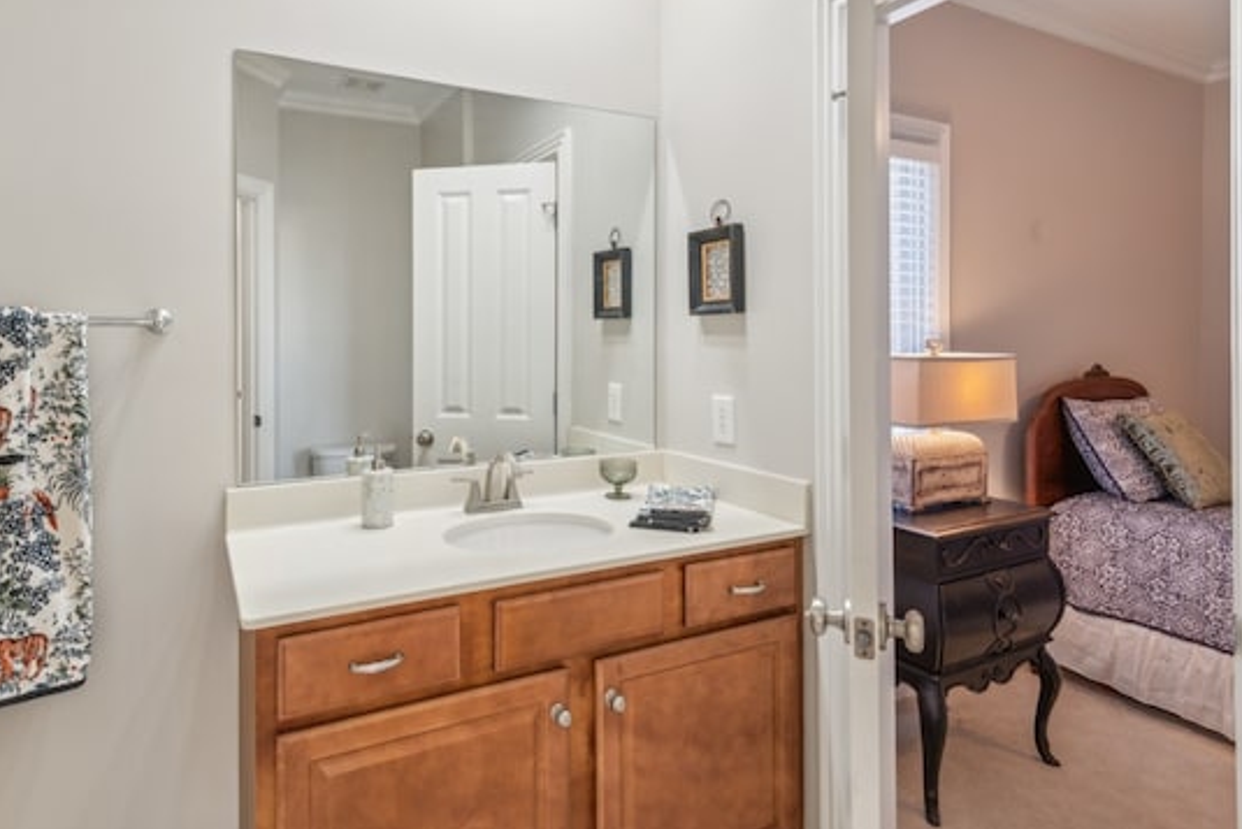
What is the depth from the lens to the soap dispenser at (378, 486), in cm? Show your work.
Edge pixels: (378, 452), (377, 529)
Physical size across the view ≈ 18.6 cm
Size in pixels = sqrt((378 - 377)^2 + (529 - 452)^2) = 77 px
Focal length ≈ 720 px
Distance = focal length * physical size / size in pixels = 720 * 18.6 / 77 = 173.9 cm
